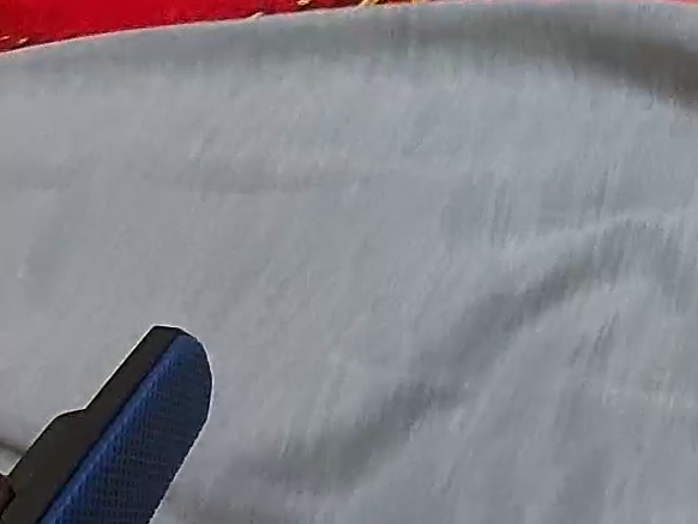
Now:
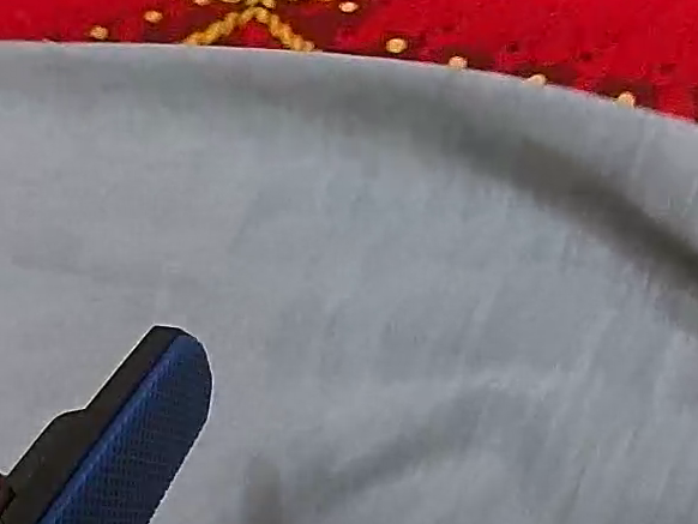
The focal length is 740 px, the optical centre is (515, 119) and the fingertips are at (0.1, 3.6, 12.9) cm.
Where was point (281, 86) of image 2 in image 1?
[435, 29]
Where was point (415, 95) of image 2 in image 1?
[546, 20]
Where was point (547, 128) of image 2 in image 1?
[650, 26]
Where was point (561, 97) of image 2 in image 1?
[657, 3]
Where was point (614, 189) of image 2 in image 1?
out of view
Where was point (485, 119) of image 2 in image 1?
[601, 26]
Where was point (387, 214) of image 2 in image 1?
[531, 110]
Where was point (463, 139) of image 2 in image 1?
[585, 47]
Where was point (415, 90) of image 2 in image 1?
[545, 16]
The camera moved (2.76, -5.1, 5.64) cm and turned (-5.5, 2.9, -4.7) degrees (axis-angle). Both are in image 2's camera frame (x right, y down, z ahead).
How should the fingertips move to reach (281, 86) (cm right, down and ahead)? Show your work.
Same point in image 1: (435, 29)
Lens distortion: small
With the camera's turn undone = (435, 29) rotated by (5.5, -2.9, 4.7) degrees = (406, -53)
Disparity in y = -53 - 86 = -139 px
Pixels from centre = -53 - 119 = -172 px
Depth = (focal length * move down - pixels from centre * move ahead) / disparity = (740 * (-5.1) - (-172) * 5.64) / (-139) = (-3774 - (-970.08)) / (-139) = -2803.92 / (-139) = 20.2 cm
Right of the camera ≈ -6.6 cm
Down from the camera ≈ -0.9 cm
From the fingertips = (right, down, depth) - fingertips = (-6.6, -0.9, 20.2) - (0.1, 3.6, 12.9) = (-6.7, -4.5, 7.3) cm
Would the fingertips close on that exact spot? no
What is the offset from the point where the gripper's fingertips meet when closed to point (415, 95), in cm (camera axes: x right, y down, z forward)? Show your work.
Same point in image 1: (546, 20)
Lens distortion: small
With the camera's turn undone = (546, 20) rotated by (5.5, -2.9, 4.7) degrees = (520, -52)
Disparity in y = -52 - 95 = -147 px
Pixels from centre = -52 - 119 = -171 px
Depth = (focal length * move down - pixels from centre * move ahead) / disparity = (740 * (-5.1) - (-171) * 5.64) / (-147) = (-3774 - (-964.44)) / (-147) = -2809.56 / (-147) = 19.1 cm
Right of the camera = (x - centre x) * depth / focal length = (415 - 515) * 19.1 / 740 = -2.6 cm
Down from the camera = (y - centre y) * depth / focal length = (95 - 119) * 19.1 / 740 = -0.6 cm
From the fingertips = (right, down, depth) - fingertips = (-2.6, -0.6, 19.1) - (0.1, 3.6, 12.9) = (-2.7, -4.2, 6.2) cm
Would the fingertips close on that exact spot? no
